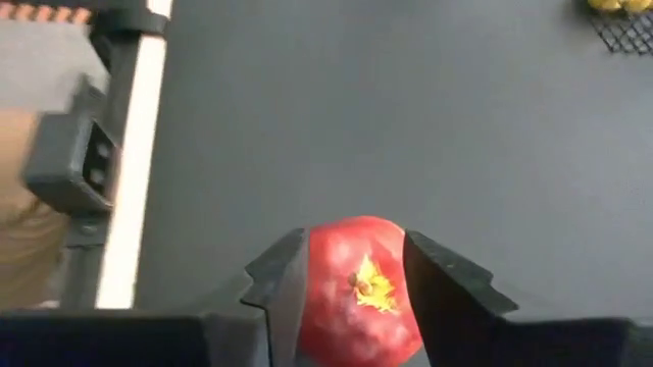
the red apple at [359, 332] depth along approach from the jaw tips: 9 mm
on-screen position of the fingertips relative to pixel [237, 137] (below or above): below
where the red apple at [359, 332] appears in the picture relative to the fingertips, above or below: below
